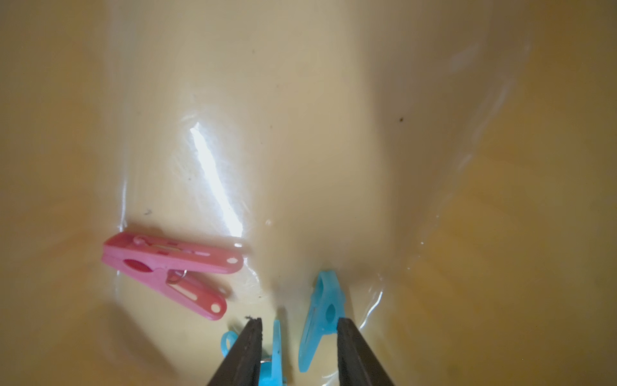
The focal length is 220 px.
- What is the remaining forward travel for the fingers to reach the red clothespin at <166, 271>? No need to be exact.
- 0.01 metres
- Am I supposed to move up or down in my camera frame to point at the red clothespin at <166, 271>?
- up
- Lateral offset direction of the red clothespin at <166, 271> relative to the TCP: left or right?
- left
